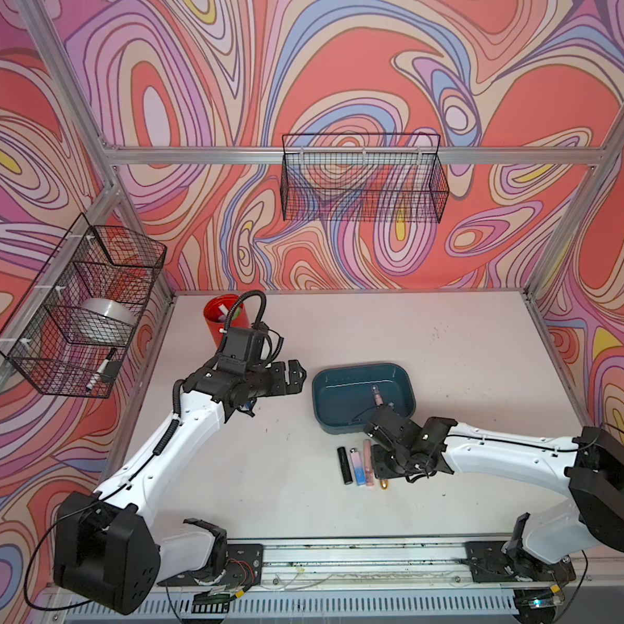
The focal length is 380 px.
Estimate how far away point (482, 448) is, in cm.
54.4
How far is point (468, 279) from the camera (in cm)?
124.0
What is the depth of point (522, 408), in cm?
96.8
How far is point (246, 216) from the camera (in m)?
1.058
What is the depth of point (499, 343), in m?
1.107
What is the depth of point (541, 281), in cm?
120.9
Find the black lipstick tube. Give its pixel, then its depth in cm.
(346, 469), 85.8 cm
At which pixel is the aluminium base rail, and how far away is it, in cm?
(481, 572), 71.6 cm
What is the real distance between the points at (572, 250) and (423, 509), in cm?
81.1
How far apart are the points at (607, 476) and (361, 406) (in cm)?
54.8
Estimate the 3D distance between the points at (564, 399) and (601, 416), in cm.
8.9
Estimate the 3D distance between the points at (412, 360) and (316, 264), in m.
0.418
